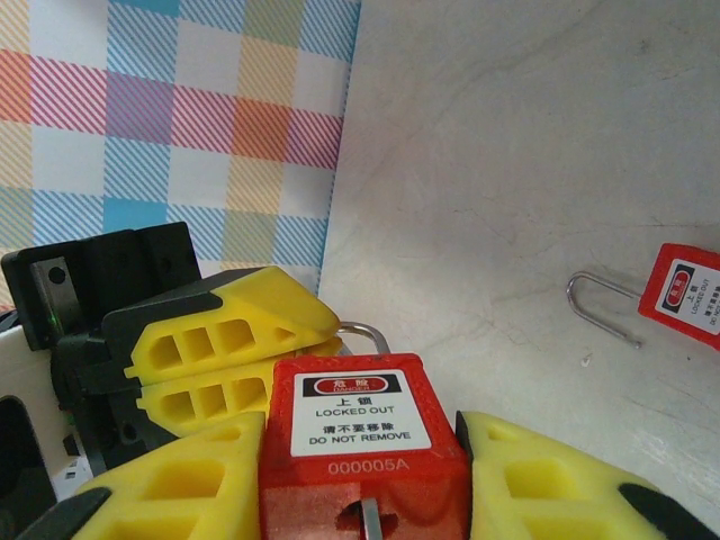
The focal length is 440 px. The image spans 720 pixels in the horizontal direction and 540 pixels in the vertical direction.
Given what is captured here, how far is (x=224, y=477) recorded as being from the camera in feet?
0.218

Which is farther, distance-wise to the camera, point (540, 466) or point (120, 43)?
point (120, 43)

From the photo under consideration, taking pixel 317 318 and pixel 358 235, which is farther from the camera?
pixel 358 235

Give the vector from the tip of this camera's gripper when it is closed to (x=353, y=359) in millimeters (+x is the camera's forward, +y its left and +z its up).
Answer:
(16, 2, 14)

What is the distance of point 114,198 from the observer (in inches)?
25.54

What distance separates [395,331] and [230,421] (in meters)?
0.428

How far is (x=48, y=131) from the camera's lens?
597 millimetres

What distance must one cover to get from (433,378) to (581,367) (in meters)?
0.169

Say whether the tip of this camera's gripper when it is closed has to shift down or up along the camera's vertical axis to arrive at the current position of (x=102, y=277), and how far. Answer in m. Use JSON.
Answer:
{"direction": "up", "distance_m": 0.033}

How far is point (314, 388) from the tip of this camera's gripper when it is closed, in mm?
15

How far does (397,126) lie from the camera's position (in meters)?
0.525

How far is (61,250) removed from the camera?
0.505ft

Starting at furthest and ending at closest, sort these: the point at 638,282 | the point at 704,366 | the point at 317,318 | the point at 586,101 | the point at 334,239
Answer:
the point at 334,239
the point at 586,101
the point at 638,282
the point at 704,366
the point at 317,318

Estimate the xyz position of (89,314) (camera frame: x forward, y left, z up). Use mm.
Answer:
(160, 96, -16)

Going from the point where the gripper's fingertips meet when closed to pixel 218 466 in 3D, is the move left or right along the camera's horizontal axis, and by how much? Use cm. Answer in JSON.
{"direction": "left", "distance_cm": 2.3}

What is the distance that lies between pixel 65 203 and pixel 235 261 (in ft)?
0.841

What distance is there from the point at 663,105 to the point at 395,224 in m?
0.306

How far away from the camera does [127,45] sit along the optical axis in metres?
0.602

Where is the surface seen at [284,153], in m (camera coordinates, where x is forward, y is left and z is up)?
(0.722, 0.115, 0.193)

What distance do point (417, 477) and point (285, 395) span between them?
3.4 centimetres

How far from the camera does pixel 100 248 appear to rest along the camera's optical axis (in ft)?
0.531

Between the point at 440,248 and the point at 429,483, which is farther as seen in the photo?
the point at 440,248

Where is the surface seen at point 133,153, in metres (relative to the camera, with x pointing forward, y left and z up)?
(0.641, 0.323, 0.172)

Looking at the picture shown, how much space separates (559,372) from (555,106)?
184mm

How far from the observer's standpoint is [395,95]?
1.746ft

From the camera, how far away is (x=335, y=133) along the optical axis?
2.438ft

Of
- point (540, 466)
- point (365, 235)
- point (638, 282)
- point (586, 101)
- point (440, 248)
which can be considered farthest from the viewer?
point (365, 235)
